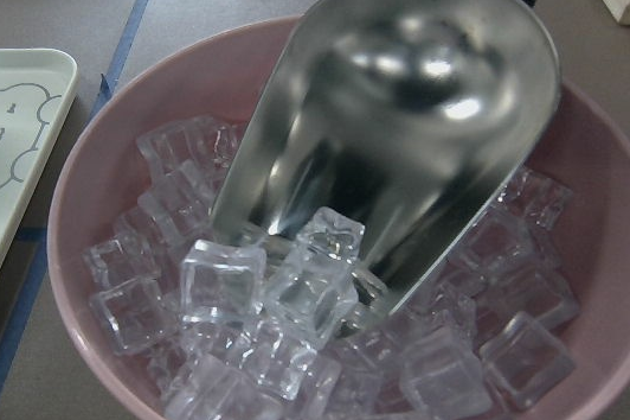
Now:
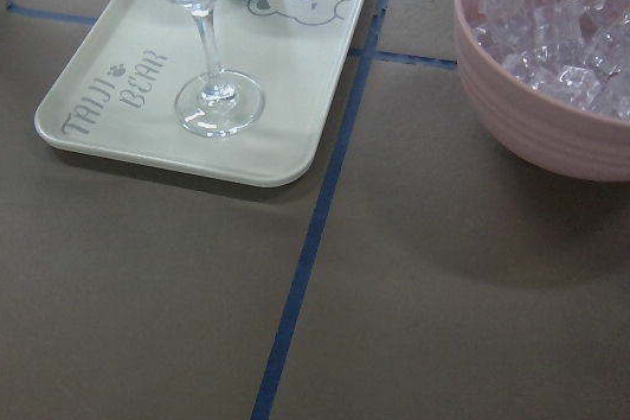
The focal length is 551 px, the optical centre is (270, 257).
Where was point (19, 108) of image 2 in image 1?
out of view
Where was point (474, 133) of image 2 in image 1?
hidden
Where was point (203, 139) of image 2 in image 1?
out of view
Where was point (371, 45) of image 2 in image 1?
hidden
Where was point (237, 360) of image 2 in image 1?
out of view
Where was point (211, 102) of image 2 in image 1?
out of view
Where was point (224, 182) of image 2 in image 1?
out of view
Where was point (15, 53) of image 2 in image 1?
out of view
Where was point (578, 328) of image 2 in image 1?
out of view
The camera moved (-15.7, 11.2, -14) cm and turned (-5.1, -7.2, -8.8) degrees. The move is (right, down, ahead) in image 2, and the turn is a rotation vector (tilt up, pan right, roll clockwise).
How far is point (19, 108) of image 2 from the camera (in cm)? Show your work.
In image 1: out of view, so can't triangulate
Estimated depth: about 45.1 cm
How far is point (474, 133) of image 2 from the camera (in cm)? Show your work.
In image 1: hidden, so can't triangulate
Estimated depth: about 40.0 cm
